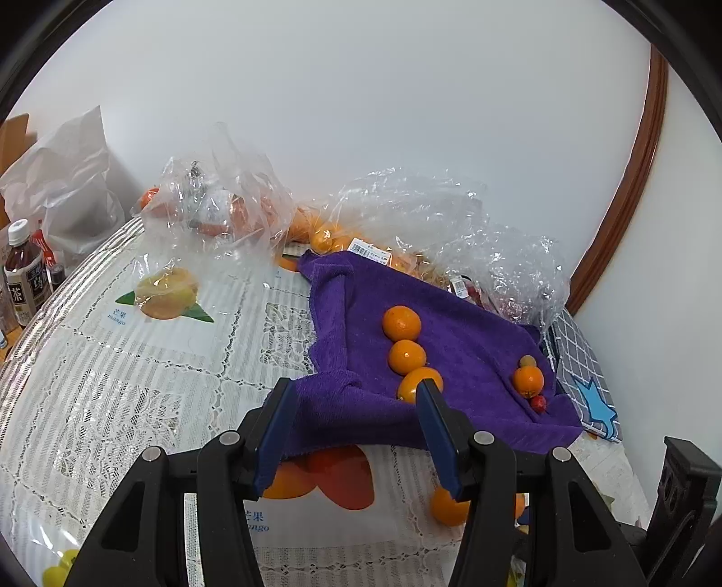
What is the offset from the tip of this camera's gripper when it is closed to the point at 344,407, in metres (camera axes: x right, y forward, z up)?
(-0.007, 0.025, -0.020)

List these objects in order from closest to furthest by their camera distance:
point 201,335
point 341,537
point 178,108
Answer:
point 341,537
point 201,335
point 178,108

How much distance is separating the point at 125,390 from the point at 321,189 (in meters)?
0.390

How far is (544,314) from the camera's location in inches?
16.82

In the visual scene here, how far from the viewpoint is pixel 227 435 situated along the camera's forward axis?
0.253ft

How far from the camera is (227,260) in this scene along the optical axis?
264 millimetres

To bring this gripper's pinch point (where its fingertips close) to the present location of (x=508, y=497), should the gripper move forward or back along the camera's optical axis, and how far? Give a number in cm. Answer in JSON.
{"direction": "back", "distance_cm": 8.1}

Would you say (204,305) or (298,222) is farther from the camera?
(298,222)

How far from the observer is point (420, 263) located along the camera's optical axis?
421 mm

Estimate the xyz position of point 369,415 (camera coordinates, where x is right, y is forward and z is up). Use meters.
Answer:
(0.008, 0.162, -0.062)

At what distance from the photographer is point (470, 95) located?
345 mm

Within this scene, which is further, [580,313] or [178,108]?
[580,313]

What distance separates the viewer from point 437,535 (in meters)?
0.134

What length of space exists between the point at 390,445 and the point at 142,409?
0.170m

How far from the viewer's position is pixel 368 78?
32.1cm

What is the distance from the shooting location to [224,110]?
312mm

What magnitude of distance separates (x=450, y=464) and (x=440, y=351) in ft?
0.799

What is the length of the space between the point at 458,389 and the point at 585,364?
42.2 cm

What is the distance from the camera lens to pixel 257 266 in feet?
0.949

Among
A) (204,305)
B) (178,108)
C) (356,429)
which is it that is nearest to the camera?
(356,429)

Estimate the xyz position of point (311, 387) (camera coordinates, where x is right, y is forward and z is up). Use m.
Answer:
(-0.026, 0.155, -0.043)

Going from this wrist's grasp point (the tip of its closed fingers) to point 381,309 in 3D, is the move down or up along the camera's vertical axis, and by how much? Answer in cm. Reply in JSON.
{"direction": "up", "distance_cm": 3.9}

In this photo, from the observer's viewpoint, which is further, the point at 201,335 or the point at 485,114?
the point at 485,114

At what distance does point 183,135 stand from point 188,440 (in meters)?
0.451

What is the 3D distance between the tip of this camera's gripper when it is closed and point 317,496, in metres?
0.074

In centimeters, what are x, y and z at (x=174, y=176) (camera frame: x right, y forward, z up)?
(-18.6, 21.2, 13.9)

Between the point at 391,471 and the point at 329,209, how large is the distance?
336mm
